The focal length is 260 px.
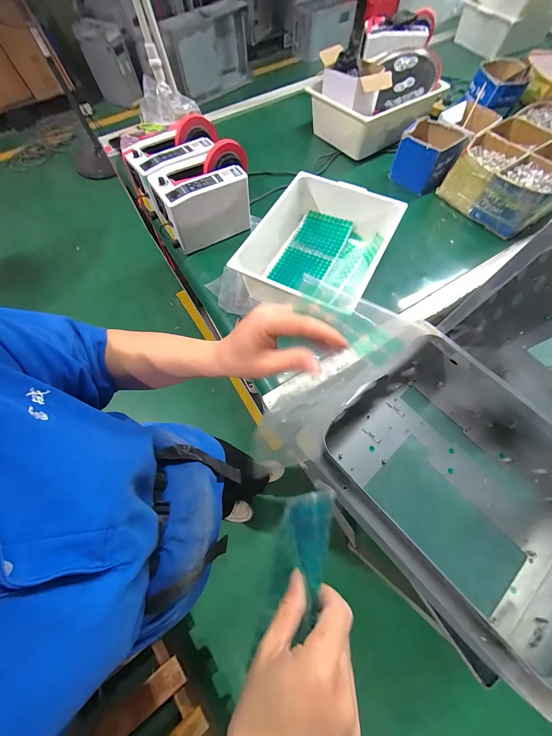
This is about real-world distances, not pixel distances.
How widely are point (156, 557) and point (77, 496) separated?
20.1cm

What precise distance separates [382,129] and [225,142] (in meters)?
0.549

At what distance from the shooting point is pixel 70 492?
0.201 m

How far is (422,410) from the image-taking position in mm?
557

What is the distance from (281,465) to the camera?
1170 mm

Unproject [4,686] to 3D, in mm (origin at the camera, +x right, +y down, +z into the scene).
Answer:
(-149, 175, 145)

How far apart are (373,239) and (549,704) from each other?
84.1cm

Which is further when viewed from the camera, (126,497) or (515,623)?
(515,623)

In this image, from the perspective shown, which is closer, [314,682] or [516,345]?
[314,682]

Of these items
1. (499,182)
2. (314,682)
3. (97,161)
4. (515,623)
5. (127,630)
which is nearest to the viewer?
(314,682)

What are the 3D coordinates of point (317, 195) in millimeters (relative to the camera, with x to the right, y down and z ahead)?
(109, -449, 694)

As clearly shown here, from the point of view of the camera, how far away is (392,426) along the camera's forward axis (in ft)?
1.794

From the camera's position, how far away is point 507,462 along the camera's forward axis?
51.8 cm

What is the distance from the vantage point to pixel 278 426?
1.190m

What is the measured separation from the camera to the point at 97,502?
21.1 centimetres

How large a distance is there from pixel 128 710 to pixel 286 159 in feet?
6.615

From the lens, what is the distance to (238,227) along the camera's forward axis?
734 mm

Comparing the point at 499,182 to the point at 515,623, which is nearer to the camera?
the point at 515,623

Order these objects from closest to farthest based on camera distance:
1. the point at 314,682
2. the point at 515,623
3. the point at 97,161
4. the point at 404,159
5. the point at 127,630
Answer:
the point at 314,682 → the point at 127,630 → the point at 515,623 → the point at 404,159 → the point at 97,161

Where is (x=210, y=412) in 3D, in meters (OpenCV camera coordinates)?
(-0.382, 0.266, 1.553)

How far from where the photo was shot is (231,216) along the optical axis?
69.7cm

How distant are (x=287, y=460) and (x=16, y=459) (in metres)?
1.072

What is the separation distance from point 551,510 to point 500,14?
1.797m
